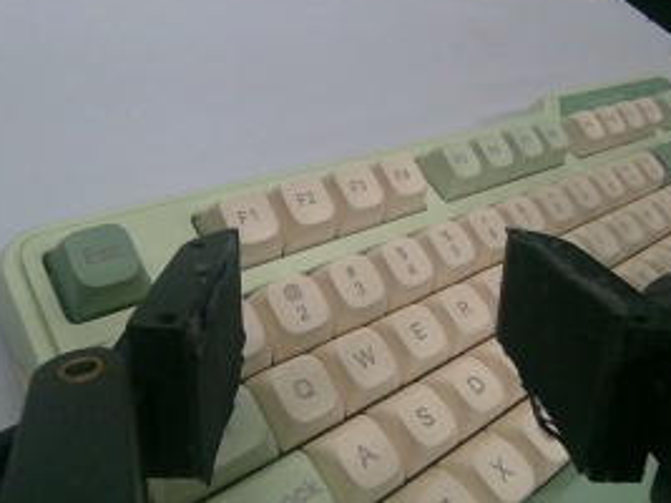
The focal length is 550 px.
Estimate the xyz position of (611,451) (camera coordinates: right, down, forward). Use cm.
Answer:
(3.7, 2.7, 7.4)

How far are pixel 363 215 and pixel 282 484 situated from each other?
8.0cm

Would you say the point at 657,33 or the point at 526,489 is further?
the point at 657,33

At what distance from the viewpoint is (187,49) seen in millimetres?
247

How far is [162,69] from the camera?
0.23m

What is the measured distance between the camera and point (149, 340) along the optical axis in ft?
0.22

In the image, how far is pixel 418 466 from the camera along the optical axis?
0.12 metres

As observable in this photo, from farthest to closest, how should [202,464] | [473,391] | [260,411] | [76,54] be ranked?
[76,54]
[473,391]
[260,411]
[202,464]

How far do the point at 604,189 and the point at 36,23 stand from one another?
23.9cm

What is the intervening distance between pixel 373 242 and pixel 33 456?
119mm

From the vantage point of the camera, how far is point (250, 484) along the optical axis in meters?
0.11

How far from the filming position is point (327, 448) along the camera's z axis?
11.5 cm

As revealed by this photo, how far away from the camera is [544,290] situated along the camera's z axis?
0.09 meters

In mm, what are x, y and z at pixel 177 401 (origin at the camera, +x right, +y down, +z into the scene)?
(-20, 19, 68)

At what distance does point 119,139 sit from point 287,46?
0.12 m

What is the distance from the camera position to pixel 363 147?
243 mm

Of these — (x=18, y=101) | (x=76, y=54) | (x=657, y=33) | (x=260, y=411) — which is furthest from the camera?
(x=657, y=33)

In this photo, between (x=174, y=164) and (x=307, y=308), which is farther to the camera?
(x=174, y=164)

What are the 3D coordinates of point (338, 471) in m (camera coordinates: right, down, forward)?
(0.000, 0.046, 0.113)

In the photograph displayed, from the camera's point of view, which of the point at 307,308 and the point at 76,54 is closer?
the point at 307,308

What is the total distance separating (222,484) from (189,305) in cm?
5.1

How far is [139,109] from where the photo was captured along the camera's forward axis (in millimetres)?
210

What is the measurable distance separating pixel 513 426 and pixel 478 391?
12mm
